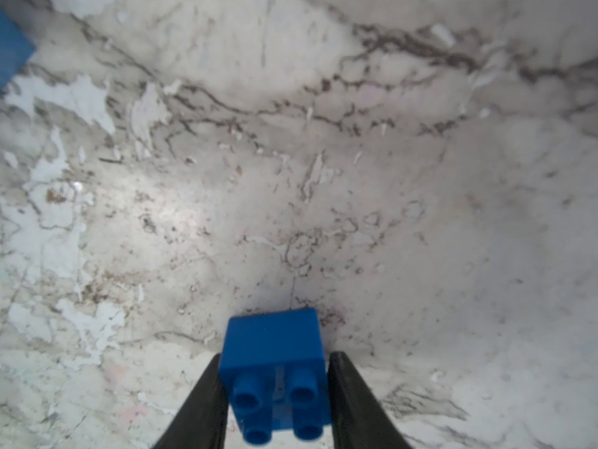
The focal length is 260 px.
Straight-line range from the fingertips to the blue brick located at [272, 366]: 20 mm.
